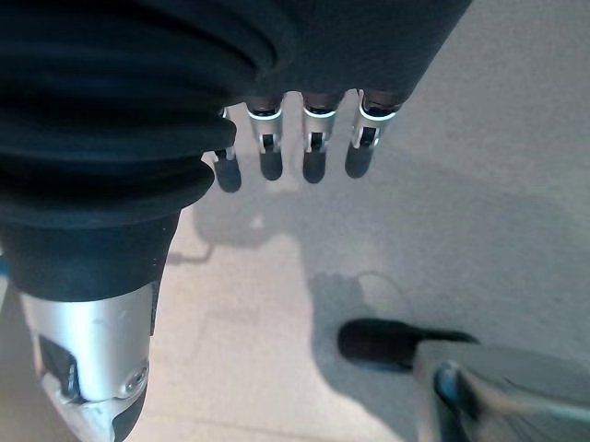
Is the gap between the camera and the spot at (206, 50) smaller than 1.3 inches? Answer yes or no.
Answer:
No
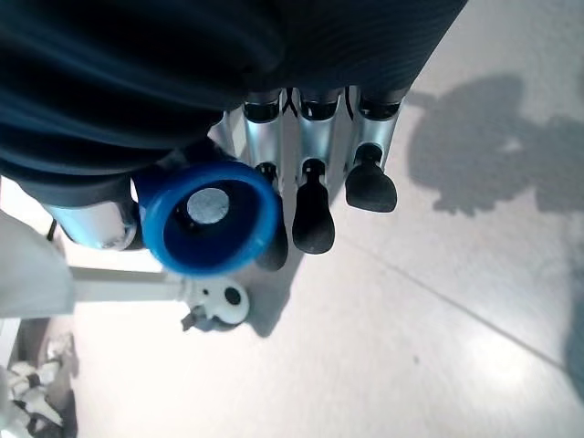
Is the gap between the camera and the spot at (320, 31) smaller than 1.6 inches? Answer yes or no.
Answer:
No
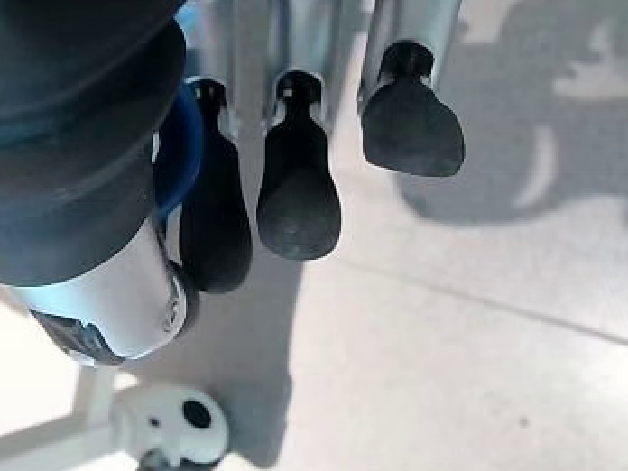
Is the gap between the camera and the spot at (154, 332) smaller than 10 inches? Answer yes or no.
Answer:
Yes
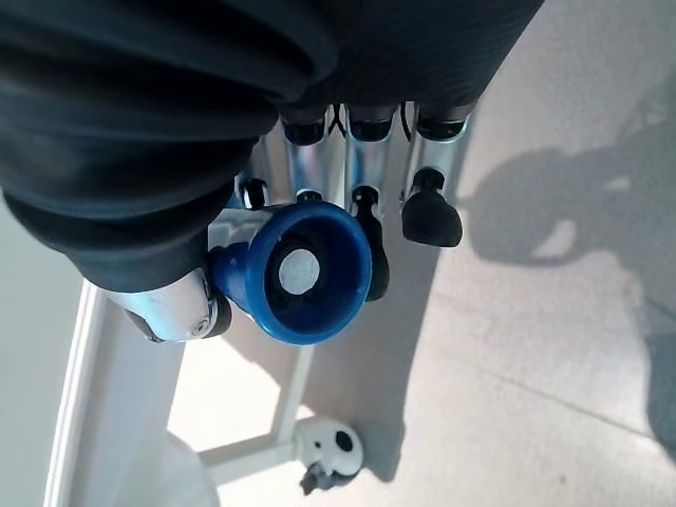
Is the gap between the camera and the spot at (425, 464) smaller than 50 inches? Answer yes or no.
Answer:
Yes
